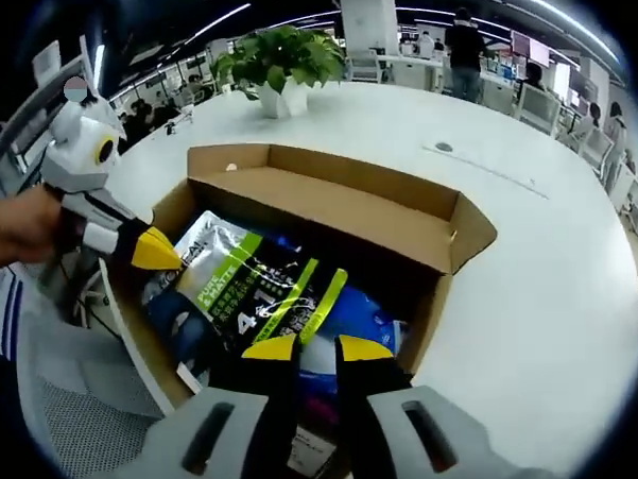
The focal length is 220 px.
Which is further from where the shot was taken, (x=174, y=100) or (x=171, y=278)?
(x=174, y=100)

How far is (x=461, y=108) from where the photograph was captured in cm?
57.0

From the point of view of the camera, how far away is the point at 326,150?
413 millimetres

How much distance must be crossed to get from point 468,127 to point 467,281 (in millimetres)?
496

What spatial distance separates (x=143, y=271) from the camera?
0.180 meters

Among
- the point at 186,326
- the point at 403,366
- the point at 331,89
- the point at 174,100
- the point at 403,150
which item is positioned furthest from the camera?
the point at 174,100

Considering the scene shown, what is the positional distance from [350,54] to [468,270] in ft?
11.580

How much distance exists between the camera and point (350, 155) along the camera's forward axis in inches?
15.24

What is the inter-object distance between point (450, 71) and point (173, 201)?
283.2cm

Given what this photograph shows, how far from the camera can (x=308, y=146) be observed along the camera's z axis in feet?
1.428

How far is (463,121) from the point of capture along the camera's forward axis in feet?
1.582

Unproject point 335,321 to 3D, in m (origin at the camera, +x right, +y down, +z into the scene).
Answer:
(0.012, 0.057, 0.149)

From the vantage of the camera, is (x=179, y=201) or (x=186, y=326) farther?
(x=179, y=201)

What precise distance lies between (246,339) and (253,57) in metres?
0.606

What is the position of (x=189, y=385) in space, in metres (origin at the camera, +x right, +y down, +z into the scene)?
(-0.086, 0.098, 0.108)

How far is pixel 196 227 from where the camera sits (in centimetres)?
19.9

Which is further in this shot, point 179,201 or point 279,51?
point 279,51

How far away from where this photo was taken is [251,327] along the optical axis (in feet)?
0.441

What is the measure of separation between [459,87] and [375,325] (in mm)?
2754

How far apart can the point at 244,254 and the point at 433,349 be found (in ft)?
0.600

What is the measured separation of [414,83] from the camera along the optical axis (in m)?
2.220

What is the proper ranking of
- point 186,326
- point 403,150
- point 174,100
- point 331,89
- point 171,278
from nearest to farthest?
point 186,326
point 171,278
point 403,150
point 331,89
point 174,100

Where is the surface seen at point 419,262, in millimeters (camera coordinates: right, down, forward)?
(61, 14, 125)
